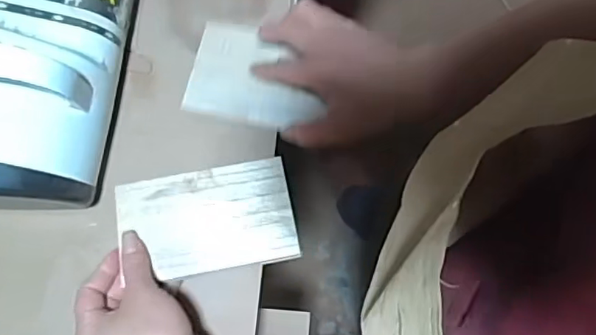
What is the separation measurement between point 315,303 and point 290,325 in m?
0.79

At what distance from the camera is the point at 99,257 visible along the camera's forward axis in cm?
53.4

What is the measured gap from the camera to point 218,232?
0.52 metres

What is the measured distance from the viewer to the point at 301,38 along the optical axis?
51.7cm

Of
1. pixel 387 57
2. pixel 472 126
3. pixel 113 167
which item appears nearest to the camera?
pixel 472 126

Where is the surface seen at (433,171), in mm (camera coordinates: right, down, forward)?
(91, 3, 380)

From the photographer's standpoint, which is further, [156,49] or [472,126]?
[156,49]

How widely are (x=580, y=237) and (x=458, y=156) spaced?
12.5 centimetres

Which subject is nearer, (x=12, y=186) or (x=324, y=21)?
(x=12, y=186)

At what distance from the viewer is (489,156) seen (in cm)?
26.8

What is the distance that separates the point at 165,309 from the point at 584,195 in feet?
1.05

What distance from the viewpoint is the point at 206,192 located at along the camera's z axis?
53.1 cm

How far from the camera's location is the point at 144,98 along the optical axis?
558mm

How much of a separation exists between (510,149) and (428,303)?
0.271 ft

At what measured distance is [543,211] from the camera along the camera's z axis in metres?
0.28

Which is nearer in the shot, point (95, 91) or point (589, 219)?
point (589, 219)

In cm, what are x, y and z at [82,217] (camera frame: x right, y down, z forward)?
(-20.7, 4.8, 54.1)

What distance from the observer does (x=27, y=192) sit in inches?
17.53

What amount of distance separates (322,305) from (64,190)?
1.03 m

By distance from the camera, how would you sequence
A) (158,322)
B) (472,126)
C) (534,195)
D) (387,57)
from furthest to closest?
1. (387,57)
2. (158,322)
3. (472,126)
4. (534,195)

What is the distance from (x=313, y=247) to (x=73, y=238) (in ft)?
2.97

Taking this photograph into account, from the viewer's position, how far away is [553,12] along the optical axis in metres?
0.45

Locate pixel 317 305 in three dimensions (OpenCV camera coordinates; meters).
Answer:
(0.049, 0.346, 1.407)
